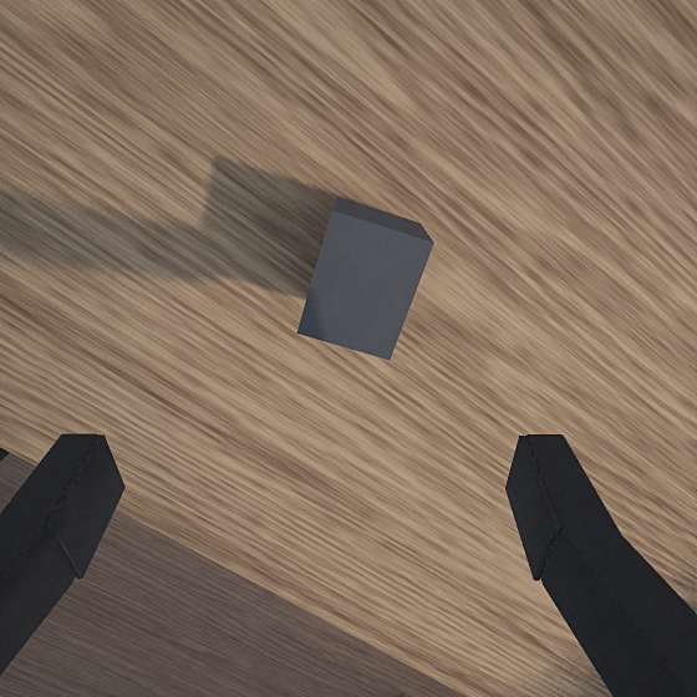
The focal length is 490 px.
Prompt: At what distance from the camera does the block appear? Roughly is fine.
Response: about 157 millimetres

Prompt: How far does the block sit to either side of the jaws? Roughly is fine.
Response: right by 14 millimetres

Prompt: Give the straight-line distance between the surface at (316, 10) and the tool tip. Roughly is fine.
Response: about 143 millimetres

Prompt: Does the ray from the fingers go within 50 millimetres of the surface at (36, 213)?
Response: no

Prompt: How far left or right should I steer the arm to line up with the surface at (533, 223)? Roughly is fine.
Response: right by 78 millimetres

